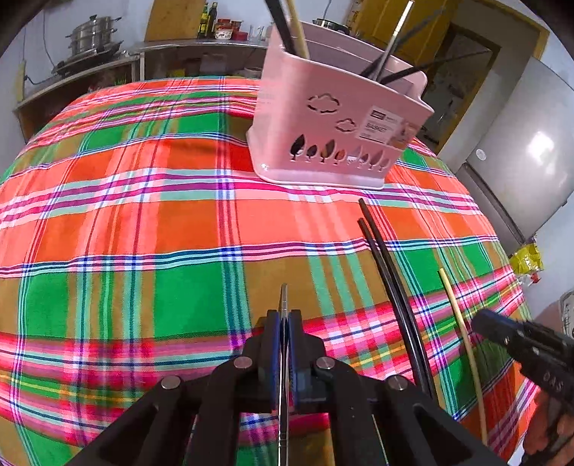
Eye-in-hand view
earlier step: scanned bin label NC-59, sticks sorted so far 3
- How far away from the viewer does the plaid tablecloth located at (136, 238) sit? In m, please.
- 0.132 m
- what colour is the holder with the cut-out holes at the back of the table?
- the holder is pink.
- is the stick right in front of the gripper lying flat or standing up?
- lying flat
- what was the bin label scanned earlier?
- it was NC-59
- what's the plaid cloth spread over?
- the table
- Compute the norm of the vector from the pink basket located at (337, 116) to the thin metal chopstick located at (284, 298). In m, please.
- 0.139 m
